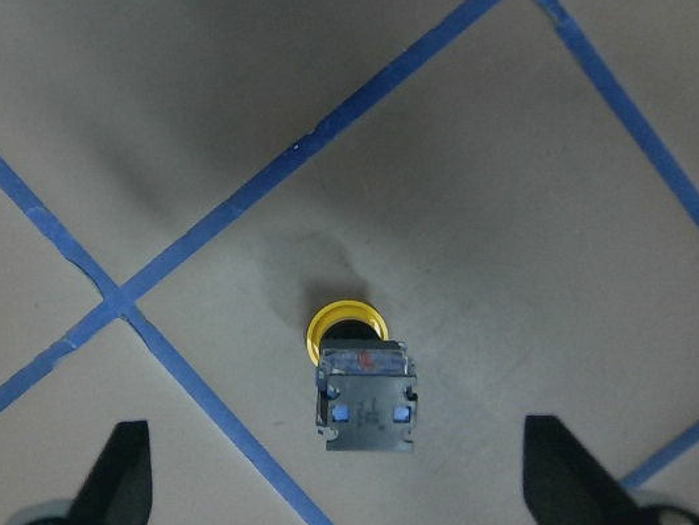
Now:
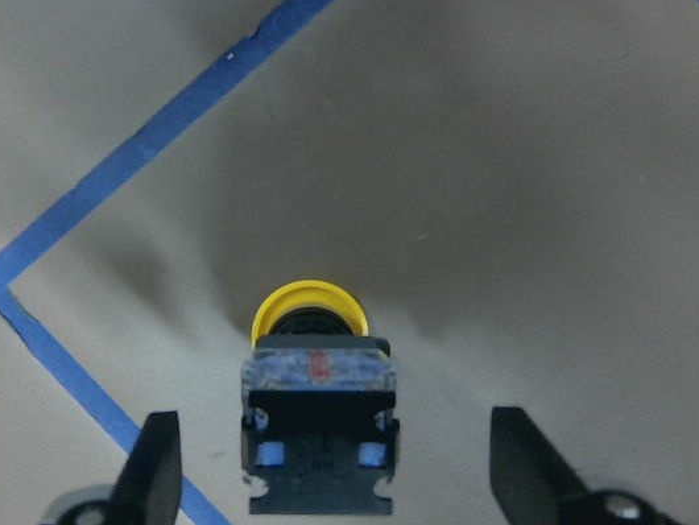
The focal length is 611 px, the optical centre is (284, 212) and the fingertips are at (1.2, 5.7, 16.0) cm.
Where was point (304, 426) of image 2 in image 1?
[360, 396]
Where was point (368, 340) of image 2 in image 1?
[394, 344]
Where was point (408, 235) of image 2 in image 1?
[414, 271]
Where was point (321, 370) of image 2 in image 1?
[368, 362]
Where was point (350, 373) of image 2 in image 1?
[386, 365]
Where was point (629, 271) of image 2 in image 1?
[567, 296]
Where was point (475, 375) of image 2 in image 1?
[461, 366]
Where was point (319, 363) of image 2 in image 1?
[366, 358]
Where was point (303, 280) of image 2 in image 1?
[344, 300]
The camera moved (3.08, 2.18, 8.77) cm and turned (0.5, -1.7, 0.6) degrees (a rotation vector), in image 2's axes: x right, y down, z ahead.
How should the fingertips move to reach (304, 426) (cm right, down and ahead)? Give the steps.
In image 1: (360, 396)
Lens distortion: small
With the camera's turn undone = (360, 396) rotated by (-0.5, 1.7, -0.6) degrees = (381, 402)
Shift in x = 381 − 304 = 77 px
Pixels from centre = 381 − 284 = 97 px
Depth = (focal length × move right − pixels from centre × move ahead) / shift = (611 × 3.08 − 97 × 8.77) / 77 = (1881.88 − 850.69) / 77 = 1031.19 / 77 = 13.4 cm
Right of the camera = (x − centre x) × depth / focal length = (304 − 284) × 13.4 / 611 = 0.4 cm
Down from the camera = (y − centre y) × depth / focal length = (426 − 212) × 13.4 / 611 = 4.7 cm
Offset = (right, down, depth) − fingertips = (0.4, 4.7, 13.4) − (1.2, 5.7, 16.0) = (-0.8, -1.0, -2.6) cm
Between the fingers? maybe
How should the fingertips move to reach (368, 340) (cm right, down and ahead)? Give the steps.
In image 1: (394, 344)
Lens distortion: small
With the camera's turn undone = (394, 344) rotated by (-0.5, 1.7, -0.6) degrees = (414, 349)
Shift in x = 414 − 368 = 46 px
Pixels from centre = 414 − 284 = 130 px
Depth = (focal length × move right − pixels from centre × move ahead) / shift = (611 × 3.08 − 130 × 8.77) / 46 = (1881.88 − 1140.1) / 46 = 741.78 / 46 = 16.1 cm
Right of the camera = (x − centre x) × depth / focal length = (368 − 284) × 16.1 / 611 = 2.2 cm
Down from the camera = (y − centre y) × depth / focal length = (340 − 212) × 16.1 / 611 = 3.4 cm
Offset = (right, down, depth) − fingertips = (2.2, 3.4, 16.1) − (1.2, 5.7, 16.0) = (1.0, -2.3, 0.1) cm
Between the fingers? no
